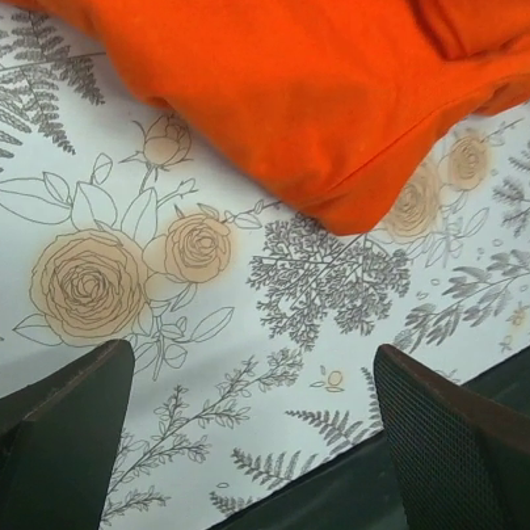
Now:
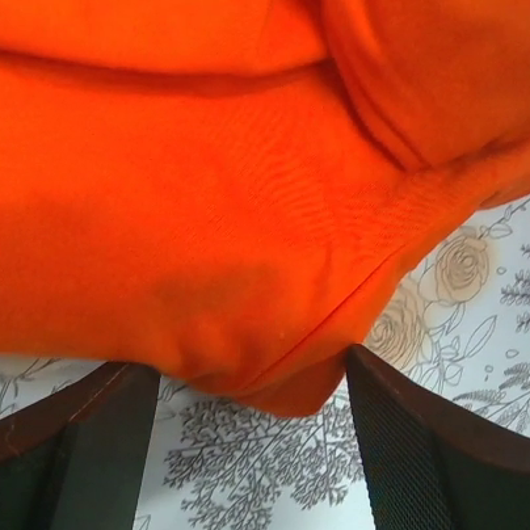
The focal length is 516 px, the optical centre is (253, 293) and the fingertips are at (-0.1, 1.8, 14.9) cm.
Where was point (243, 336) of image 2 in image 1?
[336, 145]
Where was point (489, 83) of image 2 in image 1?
out of view
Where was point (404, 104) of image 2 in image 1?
out of view
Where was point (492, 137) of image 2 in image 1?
[510, 36]
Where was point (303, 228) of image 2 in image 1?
[383, 72]
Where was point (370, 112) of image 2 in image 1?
out of view
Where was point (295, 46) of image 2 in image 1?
out of view
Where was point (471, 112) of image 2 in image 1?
[499, 12]
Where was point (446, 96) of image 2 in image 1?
out of view
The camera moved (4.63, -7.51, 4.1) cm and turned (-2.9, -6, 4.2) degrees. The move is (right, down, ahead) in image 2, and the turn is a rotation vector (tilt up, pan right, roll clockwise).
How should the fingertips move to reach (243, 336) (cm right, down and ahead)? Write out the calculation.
In image 1: (336, 145)
Lens distortion: small
With the camera's turn undone = (336, 145) rotated by (2.9, 6, -4.2) degrees = (382, 105)
Shift in y = 105 - 336 = -231 px
Pixels from centre = 105 - 293 = -188 px
Depth = (focal length * move down - pixels from centre * move ahead) / shift = (516 * (-7.51) - (-188) * 4.1) / (-231) = (-3875.16 - (-770.8)) / (-231) = -3104.36 / (-231) = 13.4 cm
Right of the camera = (x - centre x) * depth / focal length = (243 - 253) * 13.4 / 516 = -0.3 cm
Down from the camera = (y - centre y) * depth / focal length = (336 - 293) * 13.4 / 516 = 1.1 cm
Offset = (right, down, depth) - fingertips = (-0.3, 1.1, 13.4) - (-0.1, 1.8, 14.9) = (-0.2, -0.7, -1.5) cm
Between the fingers? maybe
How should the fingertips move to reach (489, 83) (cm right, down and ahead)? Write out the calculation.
In image 1: out of view, so can't triangulate
Depth by eye: about 13.3 cm
Right of the camera = (x - centre x) * depth / focal length = (489 - 253) * 13.3 / 516 = 6.1 cm
Down from the camera = (y - centre y) * depth / focal length = (83 - 293) * 13.3 / 516 = -5.4 cm
Offset = (right, down, depth) - fingertips = (6.1, -5.4, 13.3) - (-0.1, 1.8, 14.9) = (6.2, -7.2, -1.6) cm
Between the fingers? no
